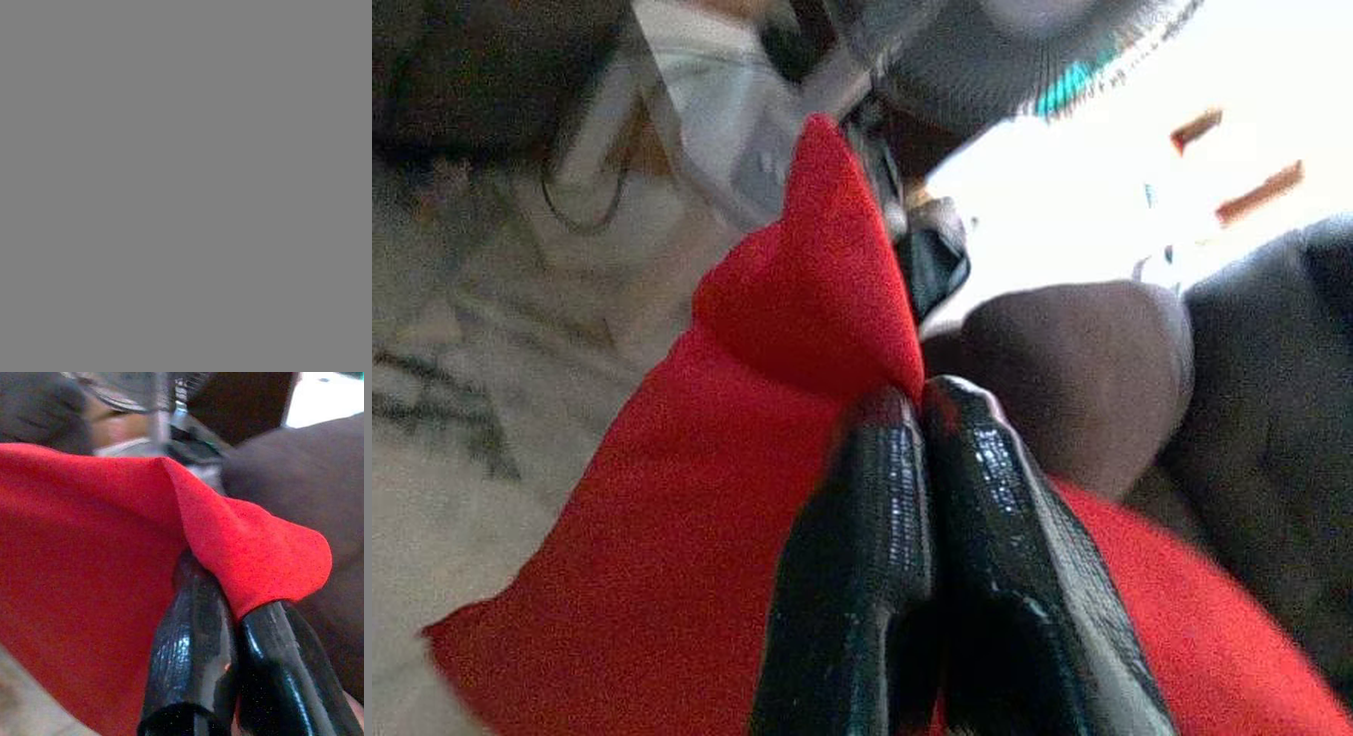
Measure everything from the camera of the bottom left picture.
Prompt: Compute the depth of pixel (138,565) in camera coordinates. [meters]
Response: Approximately 0.104 meters

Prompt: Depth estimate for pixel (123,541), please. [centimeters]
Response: Approximately 10.5 centimeters

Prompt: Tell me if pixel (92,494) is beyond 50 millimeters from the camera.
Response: Yes

